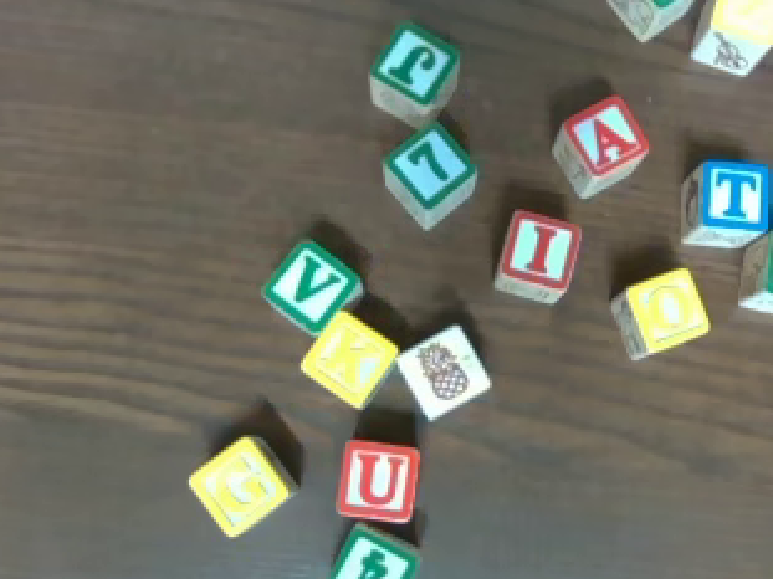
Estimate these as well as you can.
(1) Planning a pinch grasp on the yellow block at column 351, row 356: how wide is it? Use inches. Tell me briefly.
Solution: 1.2 inches wide.
(2) At what distance from the camera does the yellow block at column 351, row 356 appear? Use inches. Answer in a sentence.
Solution: That's 13.1 inches.
